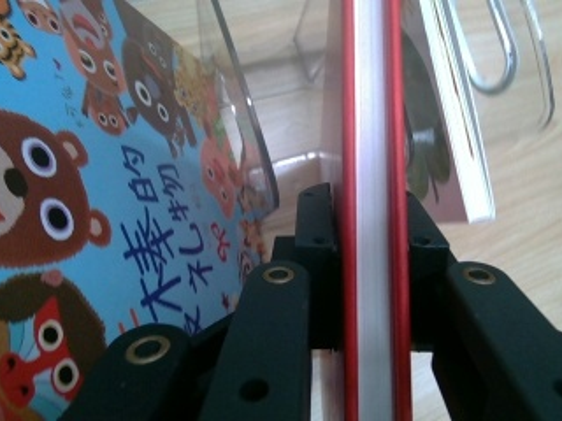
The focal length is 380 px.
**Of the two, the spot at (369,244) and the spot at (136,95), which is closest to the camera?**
The spot at (369,244)

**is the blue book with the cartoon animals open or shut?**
it looks shut

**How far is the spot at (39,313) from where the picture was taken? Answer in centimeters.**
9.9 cm

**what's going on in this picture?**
a black gripper is holding a thin item with red edges and a pale middle, with a blue cartoon animal cover on the left and another book in a wire holder on the right, over a light wood surface.

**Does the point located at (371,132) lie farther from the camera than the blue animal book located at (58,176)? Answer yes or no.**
No

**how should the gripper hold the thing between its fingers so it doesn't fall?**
keep a firm, even squeeze on both sides and move it slowly without tilting it.

